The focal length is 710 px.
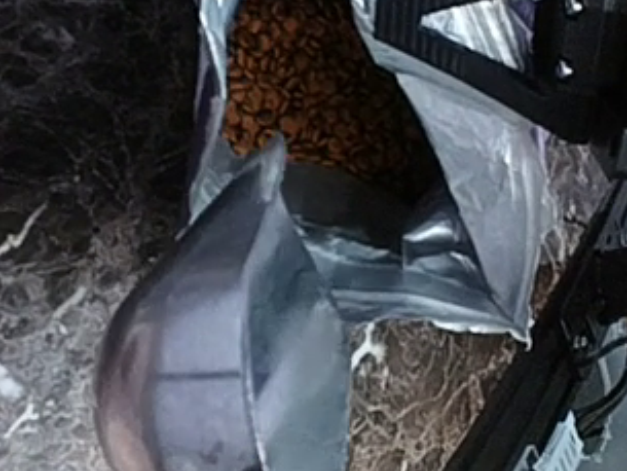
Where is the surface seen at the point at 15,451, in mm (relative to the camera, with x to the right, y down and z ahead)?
(-104, 79, 229)

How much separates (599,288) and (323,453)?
53.2 centimetres

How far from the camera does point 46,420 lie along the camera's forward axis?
0.788ft

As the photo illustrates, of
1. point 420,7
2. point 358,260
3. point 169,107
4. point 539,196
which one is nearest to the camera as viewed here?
point 420,7

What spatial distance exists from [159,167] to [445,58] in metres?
0.138

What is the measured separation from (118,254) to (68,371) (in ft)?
0.171

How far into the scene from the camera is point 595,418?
565 millimetres

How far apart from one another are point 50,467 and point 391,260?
0.156 metres

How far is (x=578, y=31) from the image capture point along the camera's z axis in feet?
0.655

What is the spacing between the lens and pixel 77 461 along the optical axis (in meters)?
0.246

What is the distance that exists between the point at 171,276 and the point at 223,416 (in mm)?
25

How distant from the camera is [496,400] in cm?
45.8

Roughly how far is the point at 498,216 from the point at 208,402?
0.606ft

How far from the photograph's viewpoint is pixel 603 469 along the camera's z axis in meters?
0.567

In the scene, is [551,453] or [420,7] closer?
[420,7]

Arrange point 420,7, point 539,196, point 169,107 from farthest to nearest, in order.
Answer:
point 169,107 > point 539,196 > point 420,7

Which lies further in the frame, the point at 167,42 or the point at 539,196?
the point at 167,42

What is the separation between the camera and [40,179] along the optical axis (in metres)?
0.256

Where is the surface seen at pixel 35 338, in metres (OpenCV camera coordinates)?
(-0.101, 0.039, 0.244)

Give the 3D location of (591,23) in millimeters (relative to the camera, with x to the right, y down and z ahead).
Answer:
(85, -62, 197)

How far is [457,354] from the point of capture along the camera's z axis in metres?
0.435

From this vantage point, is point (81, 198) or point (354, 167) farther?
point (354, 167)

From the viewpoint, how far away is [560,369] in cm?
53.4
